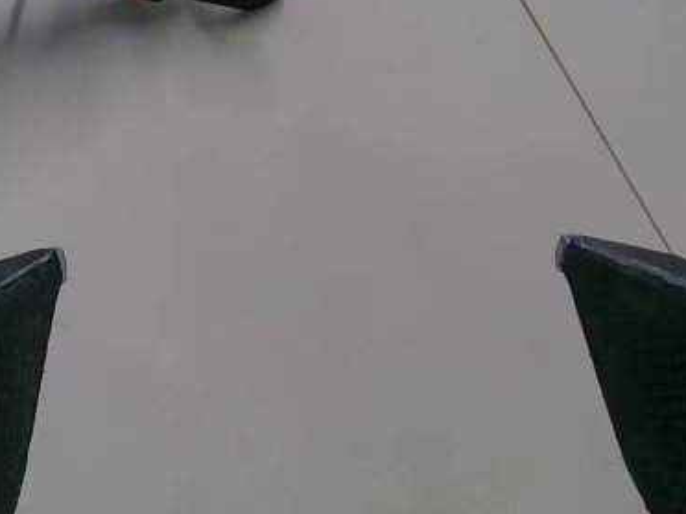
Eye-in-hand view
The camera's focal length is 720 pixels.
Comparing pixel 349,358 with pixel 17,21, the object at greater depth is pixel 17,21.
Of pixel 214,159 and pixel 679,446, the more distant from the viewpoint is pixel 214,159.
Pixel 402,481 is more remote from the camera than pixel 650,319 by 202 mm.
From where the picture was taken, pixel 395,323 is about 333 mm away.
